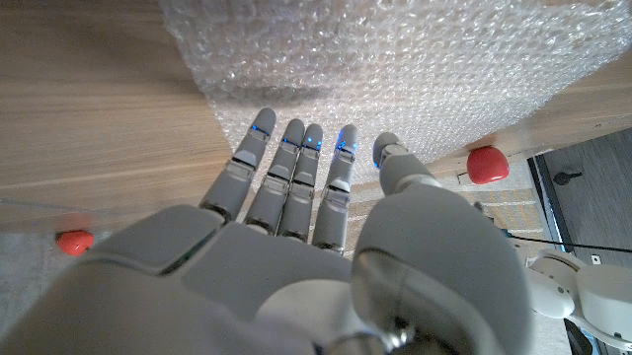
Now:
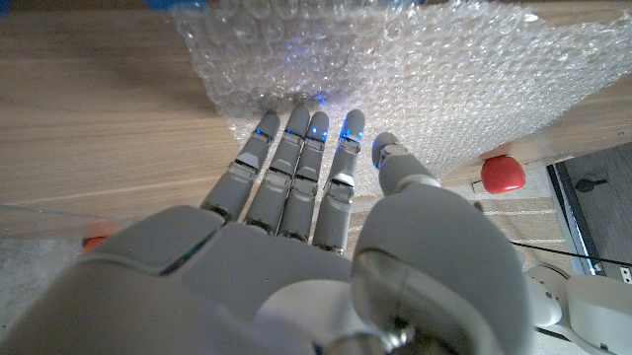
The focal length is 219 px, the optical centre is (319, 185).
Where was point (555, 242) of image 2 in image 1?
[534, 231]
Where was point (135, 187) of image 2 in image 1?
[110, 174]
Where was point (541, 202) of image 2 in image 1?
[522, 194]
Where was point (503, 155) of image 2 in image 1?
[487, 146]
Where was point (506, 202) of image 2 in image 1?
[489, 194]
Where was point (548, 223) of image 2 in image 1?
[528, 214]
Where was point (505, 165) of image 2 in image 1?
[489, 156]
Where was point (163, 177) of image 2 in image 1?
[140, 162]
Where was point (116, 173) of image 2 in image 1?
[85, 156]
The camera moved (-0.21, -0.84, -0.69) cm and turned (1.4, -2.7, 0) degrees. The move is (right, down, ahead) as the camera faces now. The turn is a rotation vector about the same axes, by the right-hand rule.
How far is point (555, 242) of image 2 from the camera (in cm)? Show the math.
In image 1: (534, 231)
Lens distortion: small
With the camera's turn undone = (534, 231) rotated by (-1.4, 2.7, 0) degrees = (557, 239)
Disparity in y = 239 - 242 = -3 px, too small to triangulate
Depth by eye ≈ 92.6 cm
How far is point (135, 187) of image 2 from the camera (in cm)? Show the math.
In image 1: (110, 174)
Lens distortion: small
With the camera's turn undone = (110, 174) rotated by (-1.4, 2.7, 0) degrees = (129, 180)
Disparity in y = 180 - 187 = -7 px, too small to triangulate
Depth by eye ≈ 27.3 cm
